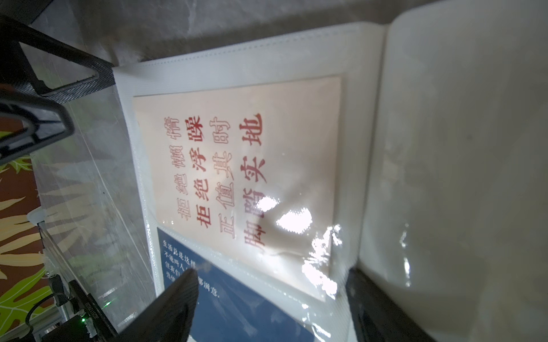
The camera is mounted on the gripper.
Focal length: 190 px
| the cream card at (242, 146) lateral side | left |
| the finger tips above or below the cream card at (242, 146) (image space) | below |
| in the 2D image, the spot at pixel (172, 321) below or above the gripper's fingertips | below |
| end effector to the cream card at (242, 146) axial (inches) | 1 |
